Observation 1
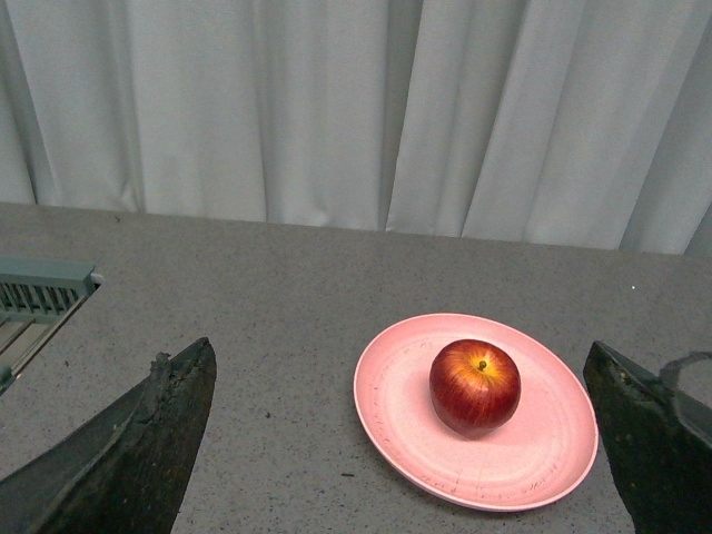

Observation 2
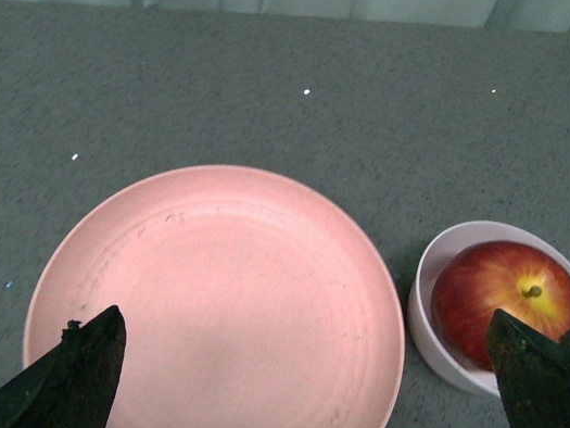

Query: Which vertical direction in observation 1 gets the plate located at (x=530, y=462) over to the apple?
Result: up
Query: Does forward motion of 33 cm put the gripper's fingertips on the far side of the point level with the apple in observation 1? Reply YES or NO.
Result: YES
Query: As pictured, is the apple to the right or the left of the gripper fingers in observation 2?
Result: right
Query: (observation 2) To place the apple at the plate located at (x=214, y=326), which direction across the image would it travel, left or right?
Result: left
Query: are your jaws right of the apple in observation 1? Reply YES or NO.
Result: NO
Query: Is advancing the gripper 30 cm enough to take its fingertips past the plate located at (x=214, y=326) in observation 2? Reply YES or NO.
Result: YES
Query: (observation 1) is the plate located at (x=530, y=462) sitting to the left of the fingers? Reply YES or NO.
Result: NO
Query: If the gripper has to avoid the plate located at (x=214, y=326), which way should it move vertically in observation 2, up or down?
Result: up
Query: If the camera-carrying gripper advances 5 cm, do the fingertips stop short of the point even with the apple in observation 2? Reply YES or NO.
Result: YES
